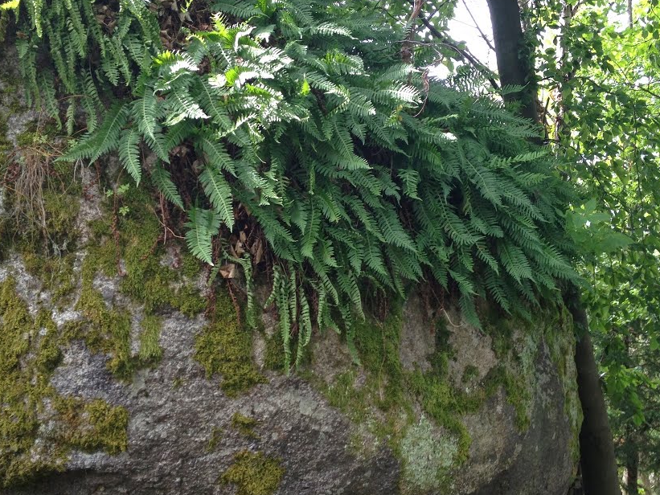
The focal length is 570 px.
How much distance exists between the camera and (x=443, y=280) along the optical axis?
3.92 meters

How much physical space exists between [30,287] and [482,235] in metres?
2.94

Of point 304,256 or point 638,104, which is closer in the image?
point 304,256

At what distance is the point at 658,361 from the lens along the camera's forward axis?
892 centimetres

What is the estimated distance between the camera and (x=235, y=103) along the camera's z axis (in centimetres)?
318

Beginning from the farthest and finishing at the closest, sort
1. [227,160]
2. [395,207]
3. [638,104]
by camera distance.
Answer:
1. [638,104]
2. [395,207]
3. [227,160]

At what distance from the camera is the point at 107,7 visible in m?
3.49

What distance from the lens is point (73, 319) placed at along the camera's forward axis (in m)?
3.18

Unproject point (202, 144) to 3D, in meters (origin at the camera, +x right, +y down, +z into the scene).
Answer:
(-0.72, -0.59, 3.24)

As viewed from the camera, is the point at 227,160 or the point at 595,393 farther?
the point at 595,393

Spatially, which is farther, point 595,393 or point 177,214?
point 595,393

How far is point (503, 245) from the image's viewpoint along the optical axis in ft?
13.4

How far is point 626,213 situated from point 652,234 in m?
0.77

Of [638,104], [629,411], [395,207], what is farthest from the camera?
[629,411]

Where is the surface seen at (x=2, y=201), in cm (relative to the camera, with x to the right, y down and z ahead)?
(-188, -26, 326)

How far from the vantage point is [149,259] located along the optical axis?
11.1 feet

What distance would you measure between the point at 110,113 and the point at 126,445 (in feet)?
6.15

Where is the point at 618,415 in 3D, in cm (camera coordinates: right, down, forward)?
(431, 250, 867)

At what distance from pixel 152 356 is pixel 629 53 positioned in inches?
428

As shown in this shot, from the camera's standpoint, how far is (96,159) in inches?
132

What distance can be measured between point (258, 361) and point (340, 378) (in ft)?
1.79

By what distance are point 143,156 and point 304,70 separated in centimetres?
111

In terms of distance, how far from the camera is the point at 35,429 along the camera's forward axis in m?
3.02
